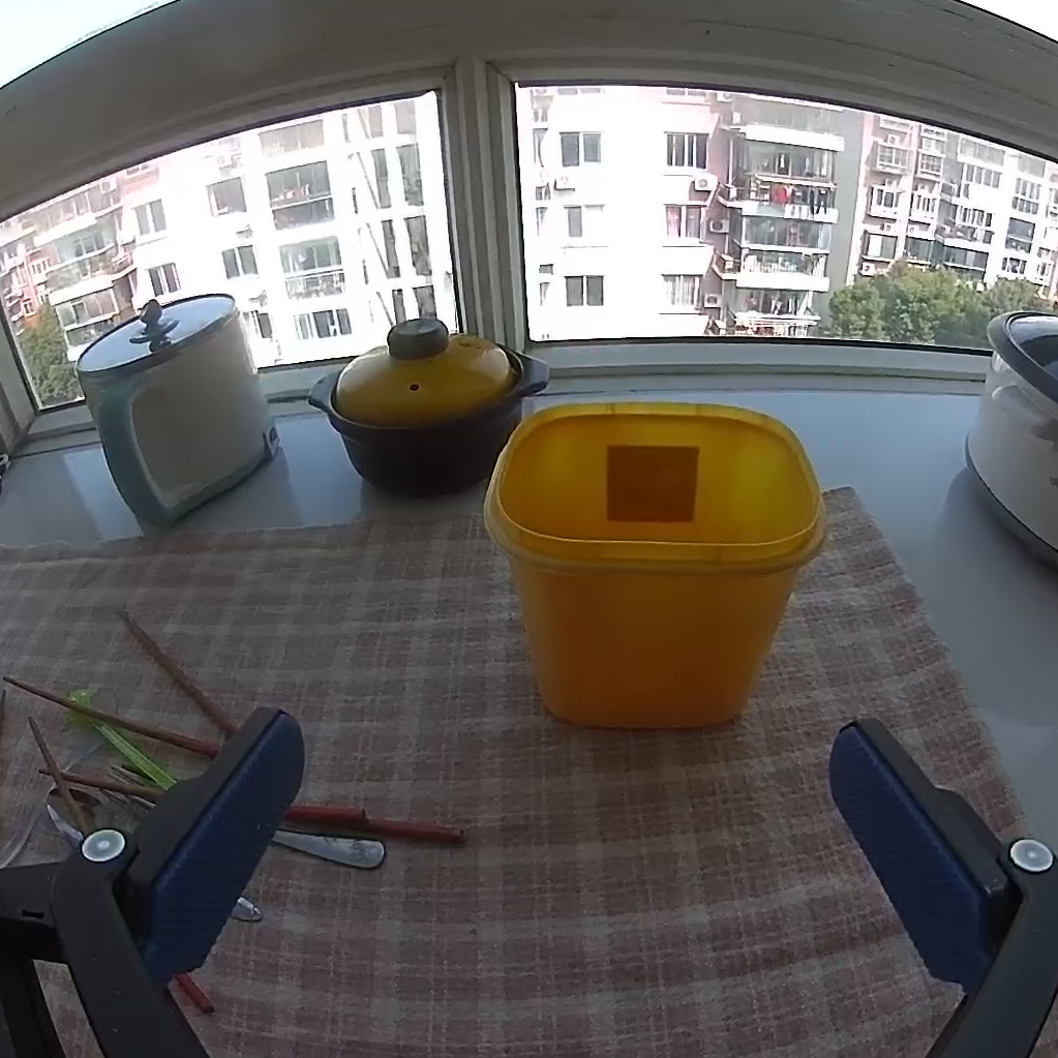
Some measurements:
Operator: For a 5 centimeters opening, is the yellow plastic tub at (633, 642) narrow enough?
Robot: no
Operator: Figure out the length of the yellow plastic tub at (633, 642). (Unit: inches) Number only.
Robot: 6.6
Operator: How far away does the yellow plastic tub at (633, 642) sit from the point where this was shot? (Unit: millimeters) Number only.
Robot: 274
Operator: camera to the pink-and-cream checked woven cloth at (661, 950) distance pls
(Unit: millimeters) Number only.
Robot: 237
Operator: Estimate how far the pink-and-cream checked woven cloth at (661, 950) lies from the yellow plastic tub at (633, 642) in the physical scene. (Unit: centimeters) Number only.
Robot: 14.4
